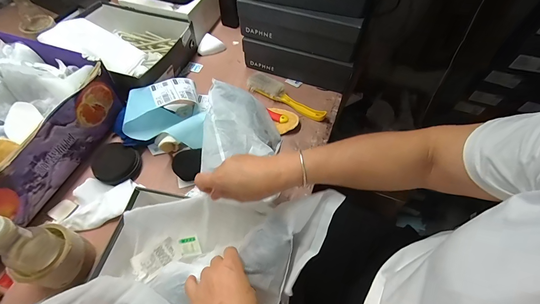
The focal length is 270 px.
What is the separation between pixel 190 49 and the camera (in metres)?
0.757

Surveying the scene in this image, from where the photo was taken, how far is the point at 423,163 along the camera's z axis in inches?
13.07

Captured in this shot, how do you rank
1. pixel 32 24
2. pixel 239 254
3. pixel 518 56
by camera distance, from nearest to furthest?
1. pixel 239 254
2. pixel 32 24
3. pixel 518 56

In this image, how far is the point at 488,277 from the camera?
207mm

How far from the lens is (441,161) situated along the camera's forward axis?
32.3 cm

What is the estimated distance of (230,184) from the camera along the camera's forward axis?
0.358m

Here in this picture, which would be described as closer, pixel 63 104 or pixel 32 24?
pixel 63 104

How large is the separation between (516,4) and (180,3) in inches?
39.59

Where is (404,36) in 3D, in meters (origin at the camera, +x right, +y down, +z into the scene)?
(0.539, -0.460, 1.073)

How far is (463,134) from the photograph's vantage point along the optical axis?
32.0 centimetres

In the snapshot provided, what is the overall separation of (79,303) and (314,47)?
0.641 meters

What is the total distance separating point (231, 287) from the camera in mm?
308

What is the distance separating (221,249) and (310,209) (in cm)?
17.1

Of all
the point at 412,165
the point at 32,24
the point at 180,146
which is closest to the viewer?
the point at 412,165

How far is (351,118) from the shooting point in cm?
105.4

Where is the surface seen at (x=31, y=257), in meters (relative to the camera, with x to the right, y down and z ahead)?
(-0.356, 0.157, 0.399)

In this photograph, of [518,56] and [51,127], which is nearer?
[51,127]

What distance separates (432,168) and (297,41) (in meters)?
0.458

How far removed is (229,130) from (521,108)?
1.110 metres

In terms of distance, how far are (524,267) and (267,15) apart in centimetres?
61.8

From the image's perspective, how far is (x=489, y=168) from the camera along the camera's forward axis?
0.849 ft

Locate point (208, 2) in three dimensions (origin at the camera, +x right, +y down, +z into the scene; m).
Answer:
(-0.193, -0.473, 0.847)

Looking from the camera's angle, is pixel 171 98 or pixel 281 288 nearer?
pixel 281 288
